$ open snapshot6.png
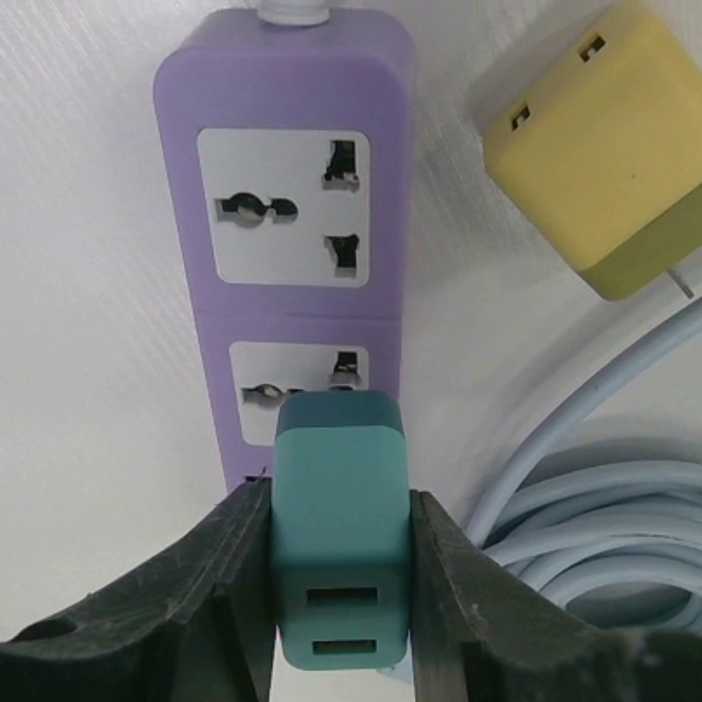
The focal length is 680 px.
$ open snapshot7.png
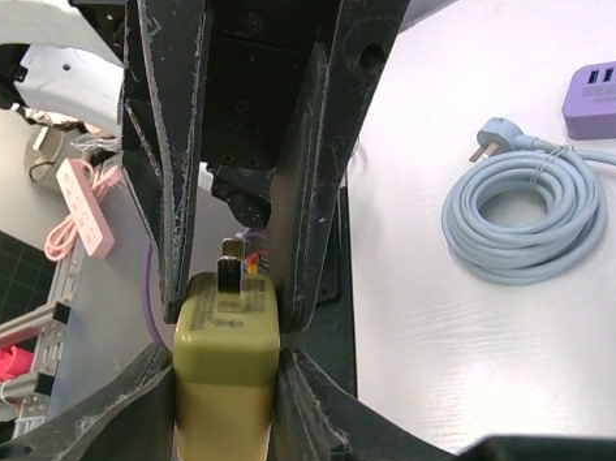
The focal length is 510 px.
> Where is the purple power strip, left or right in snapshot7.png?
right
